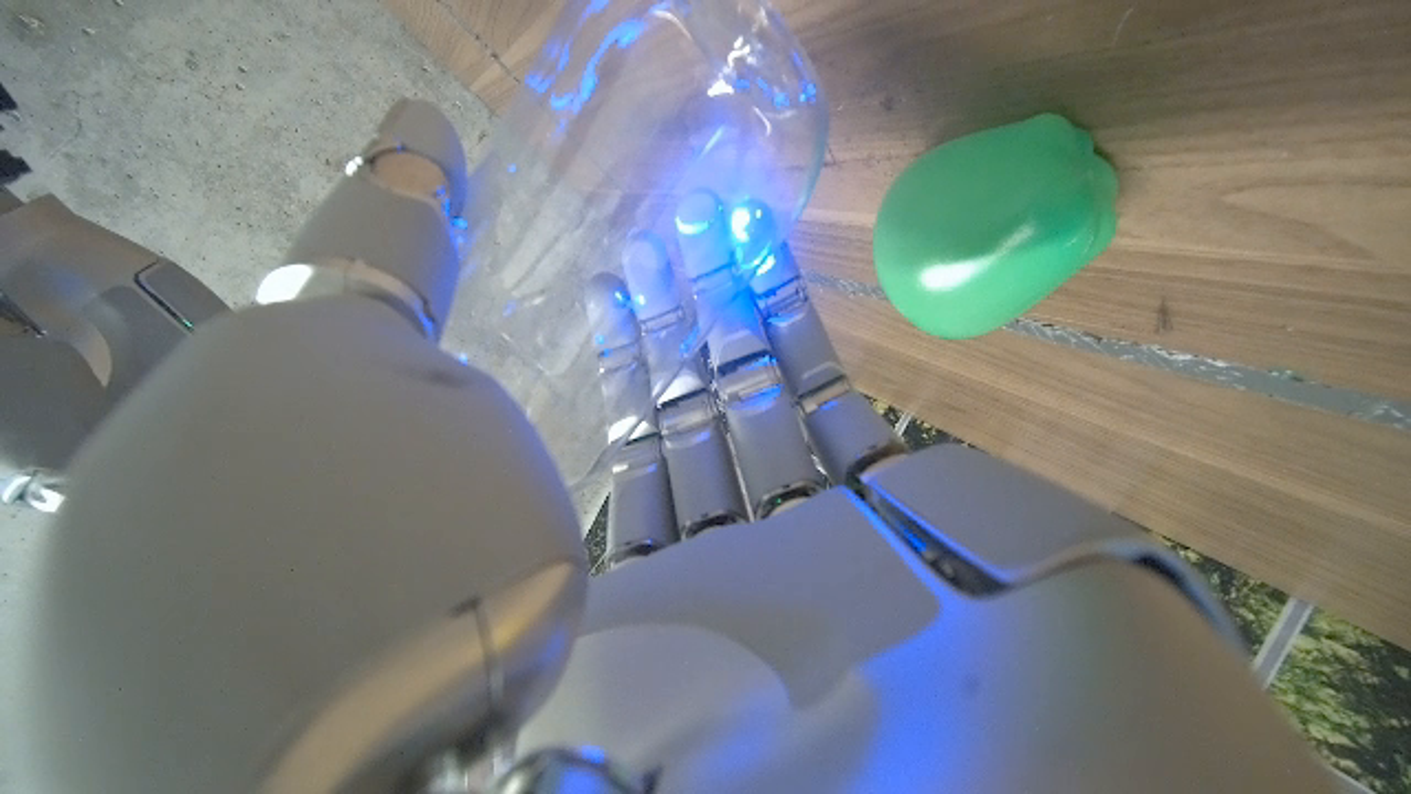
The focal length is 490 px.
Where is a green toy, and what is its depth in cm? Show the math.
Pixel: (997, 219)
Edges: (940, 149), (1043, 294)
Size in pixels = √((1043 - 940)² + (294 - 149)²) = 178 px
True size ≈ 6.2 cm
Depth = focal length × true size / size in pixels = 490 × 6.2 / 178 = 17.1 cm
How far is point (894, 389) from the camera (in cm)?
54.8
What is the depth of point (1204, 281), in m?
0.19
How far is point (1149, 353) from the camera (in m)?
0.24
